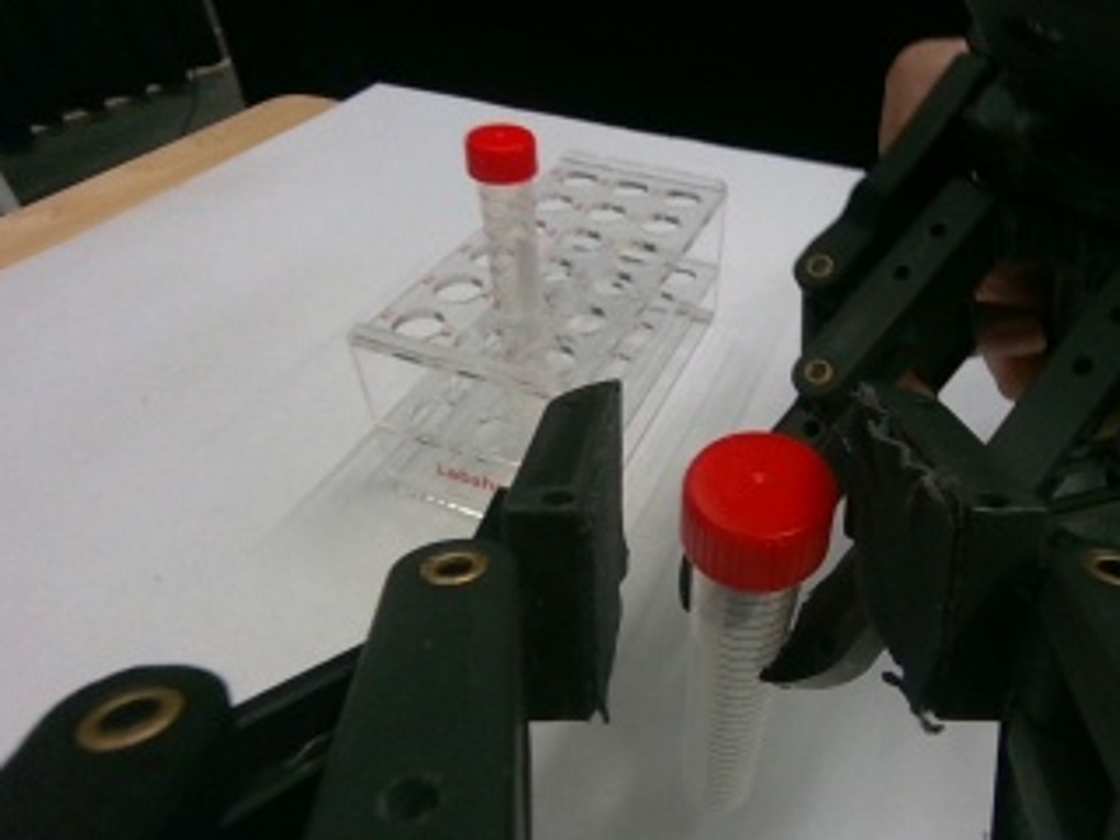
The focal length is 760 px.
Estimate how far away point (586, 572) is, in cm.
7.7
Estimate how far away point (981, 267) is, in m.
0.15
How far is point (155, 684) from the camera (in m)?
0.06
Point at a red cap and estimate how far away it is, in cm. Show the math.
Location: (757, 481)
Edge pixels: (761, 432), (761, 589)
Apparent size = 589 - 432 = 157 px
Physical size: about 2.2 cm
Distance = focal length * physical size / apparent size = 760 * 2.2 / 157 = 10.6 cm
